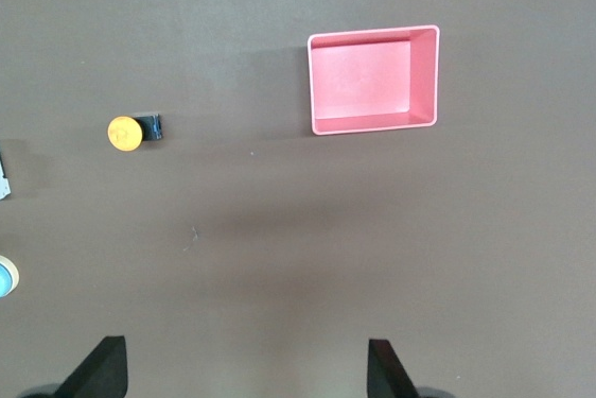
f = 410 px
To pick up the yellow button, how wide is it across, in centimetres? Leave out the unit.
Answer:
3.7
Guess how far the yellow button is from the lens. Report lengths in centimetres. Leave out the unit.
Answer:
45.5
